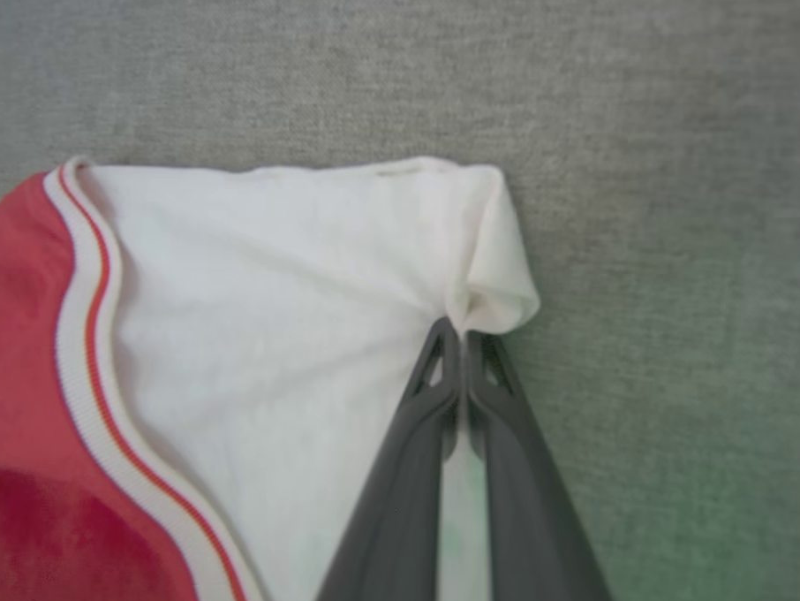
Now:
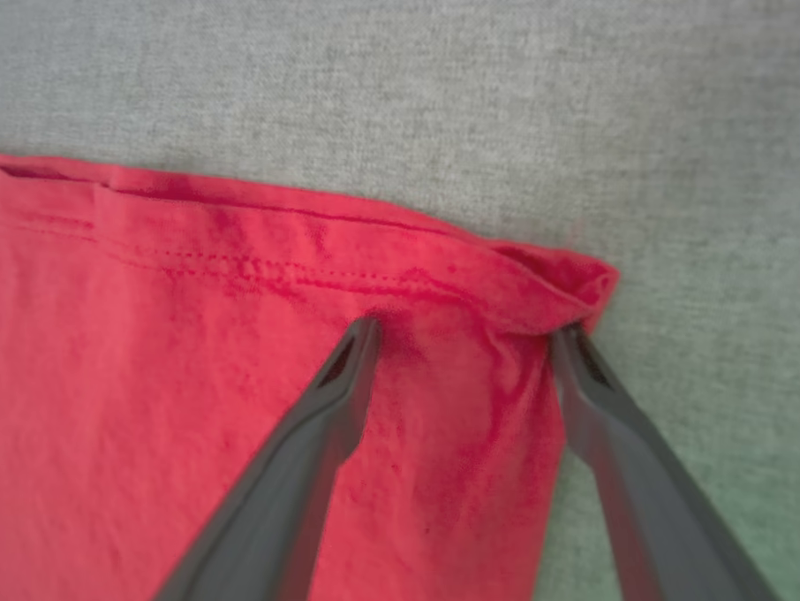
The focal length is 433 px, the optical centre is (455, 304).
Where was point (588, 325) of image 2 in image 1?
moved
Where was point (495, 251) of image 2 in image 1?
moved
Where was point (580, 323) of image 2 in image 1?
moved
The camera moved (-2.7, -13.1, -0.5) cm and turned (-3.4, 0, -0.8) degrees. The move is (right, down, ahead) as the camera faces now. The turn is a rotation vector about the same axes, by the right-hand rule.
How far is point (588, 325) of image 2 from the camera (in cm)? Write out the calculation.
Same point in image 1: it moved, so can't triangulate
Estimated depth ≈ 8.9 cm
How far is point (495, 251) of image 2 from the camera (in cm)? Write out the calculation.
Same point in image 1: it moved, so can't triangulate
Estimated depth ≈ 9.0 cm
